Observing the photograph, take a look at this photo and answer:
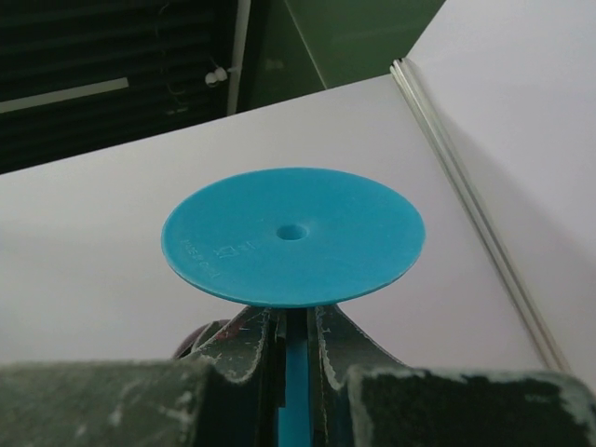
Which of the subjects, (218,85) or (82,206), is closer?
(82,206)

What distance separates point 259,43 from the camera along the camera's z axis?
6.600 ft

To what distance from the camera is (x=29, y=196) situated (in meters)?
0.697

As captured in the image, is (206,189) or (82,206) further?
(82,206)

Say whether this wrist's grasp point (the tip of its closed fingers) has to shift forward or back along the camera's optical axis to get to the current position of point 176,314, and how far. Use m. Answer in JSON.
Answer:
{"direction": "forward", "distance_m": 0.544}

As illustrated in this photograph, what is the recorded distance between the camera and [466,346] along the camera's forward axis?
776 mm

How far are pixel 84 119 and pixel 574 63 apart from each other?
2.407 meters

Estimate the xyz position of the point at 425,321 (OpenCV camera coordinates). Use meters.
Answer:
(0.247, 0.191, 0.773)

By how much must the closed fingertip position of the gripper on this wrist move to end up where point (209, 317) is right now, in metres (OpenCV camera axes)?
(-0.154, 0.141, 0.553)

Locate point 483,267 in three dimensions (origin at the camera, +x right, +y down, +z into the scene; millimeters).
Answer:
(388, 92, 827)

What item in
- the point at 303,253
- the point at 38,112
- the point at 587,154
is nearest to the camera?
the point at 303,253

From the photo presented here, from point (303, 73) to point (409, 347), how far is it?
1.293m

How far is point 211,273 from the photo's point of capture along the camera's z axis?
0.100 m

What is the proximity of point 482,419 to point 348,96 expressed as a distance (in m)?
0.903

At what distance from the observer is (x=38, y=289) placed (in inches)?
26.06

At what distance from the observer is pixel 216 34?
2.170 meters

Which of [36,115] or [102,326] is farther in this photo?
[36,115]

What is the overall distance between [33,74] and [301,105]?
175.8cm

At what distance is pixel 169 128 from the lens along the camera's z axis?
2678 mm

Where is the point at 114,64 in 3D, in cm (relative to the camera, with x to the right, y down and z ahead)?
(-94.7, -81.8, 209.4)

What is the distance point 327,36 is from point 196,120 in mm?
1486

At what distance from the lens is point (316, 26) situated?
4.878 feet

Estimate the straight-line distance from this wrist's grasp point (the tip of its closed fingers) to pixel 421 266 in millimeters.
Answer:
701

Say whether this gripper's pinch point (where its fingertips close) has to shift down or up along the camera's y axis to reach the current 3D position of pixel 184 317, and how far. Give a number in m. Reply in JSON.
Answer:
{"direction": "down", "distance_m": 0.139}

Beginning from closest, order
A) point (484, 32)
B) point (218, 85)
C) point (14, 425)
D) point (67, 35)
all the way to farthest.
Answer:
point (14, 425), point (484, 32), point (67, 35), point (218, 85)

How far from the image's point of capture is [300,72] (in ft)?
5.622

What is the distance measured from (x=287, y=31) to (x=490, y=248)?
1300mm
